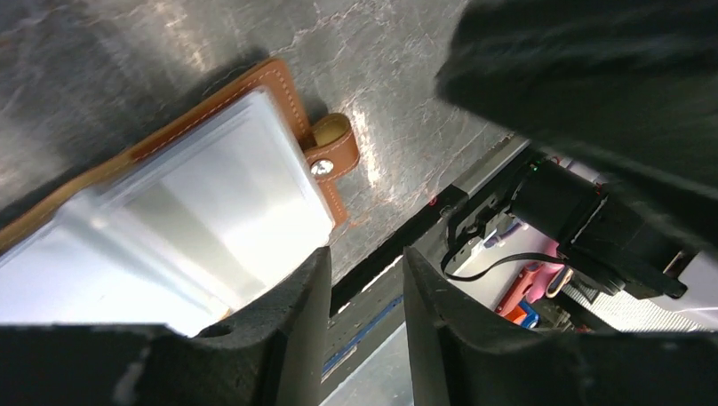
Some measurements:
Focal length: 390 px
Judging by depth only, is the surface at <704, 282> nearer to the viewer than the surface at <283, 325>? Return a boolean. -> false
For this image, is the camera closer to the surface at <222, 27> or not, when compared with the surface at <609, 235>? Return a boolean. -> true
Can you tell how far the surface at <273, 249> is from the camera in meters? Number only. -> 0.181
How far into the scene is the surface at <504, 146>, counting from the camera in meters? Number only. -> 0.322
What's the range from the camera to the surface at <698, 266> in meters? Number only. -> 0.259
